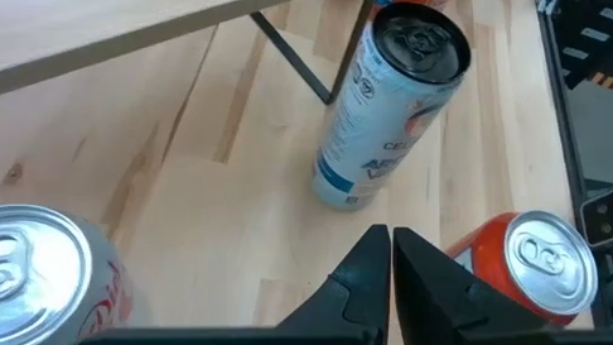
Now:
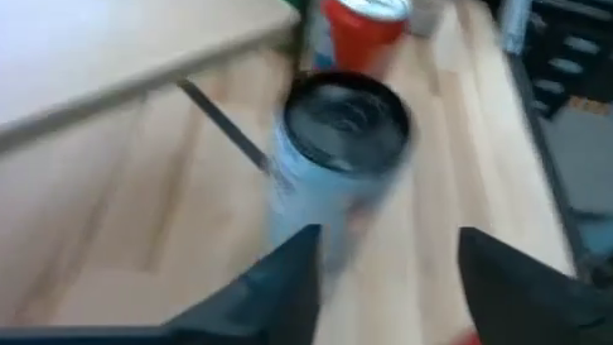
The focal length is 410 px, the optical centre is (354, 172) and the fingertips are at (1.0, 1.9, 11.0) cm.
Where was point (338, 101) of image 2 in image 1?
[413, 28]
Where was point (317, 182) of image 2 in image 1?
[394, 87]
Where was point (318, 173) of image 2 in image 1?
[396, 79]
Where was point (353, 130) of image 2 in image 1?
[425, 51]
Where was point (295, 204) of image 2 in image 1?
[372, 105]
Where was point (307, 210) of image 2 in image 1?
[380, 111]
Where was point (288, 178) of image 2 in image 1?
[370, 81]
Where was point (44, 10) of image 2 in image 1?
out of view
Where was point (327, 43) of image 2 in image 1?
out of view
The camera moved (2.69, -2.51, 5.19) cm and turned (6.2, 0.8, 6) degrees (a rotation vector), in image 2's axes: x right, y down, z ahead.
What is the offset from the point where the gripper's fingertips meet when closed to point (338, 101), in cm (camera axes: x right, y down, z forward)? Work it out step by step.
Match in image 1: (413, 28)
Lens distortion: small
Corrected for the turn = (413, 28) rotated by (-6.2, -0.8, -6) degrees = (393, 71)
Shift in x = 393 - 338 = 55 px
Pixels from centre = 393 - 354 = 39 px
Depth = (focal length * move right - pixels from centre * move ahead) / shift = (410 * 2.69 - 39 * 5.19) / 55 = (1102.9 - 202.41) / 55 = 900.49 / 55 = 16.4 cm
Right of the camera = (x - centre x) * depth / focal length = (338 - 354) * 16.4 / 410 = -0.6 cm
Down from the camera = (y - centre y) * depth / focal length = (101 - 172) * 16.4 / 410 = -2.8 cm
From the fingertips = (right, down, depth) - fingertips = (-0.6, -2.8, 16.4) - (1.0, 1.9, 11.0) = (-1.6, -4.7, 5.4) cm
Is that point where the fingertips would close? no
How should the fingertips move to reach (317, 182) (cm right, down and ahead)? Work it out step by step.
Match in image 1: (394, 87)
Lens distortion: small
Corrected for the turn = (394, 87) rotated by (-6.2, -0.8, -6) degrees = (381, 129)
Shift in x = 381 - 317 = 64 px
Pixels from centre = 381 - 354 = 27 px
Depth = (focal length * move right - pixels from centre * move ahead) / shift = (410 * 2.69 - 27 * 5.19) / 64 = (1102.9 - 140.13) / 64 = 962.77 / 64 = 15.0 cm
Right of the camera = (x - centre x) * depth / focal length = (317 - 354) * 15.0 / 410 = -1.4 cm
Down from the camera = (y - centre y) * depth / focal length = (182 - 172) * 15.0 / 410 = 0.4 cm
From the fingertips = (right, down, depth) - fingertips = (-1.4, 0.4, 15.0) - (1.0, 1.9, 11.0) = (-2.4, -1.5, 4.0) cm
Is that point where the fingertips would close? no
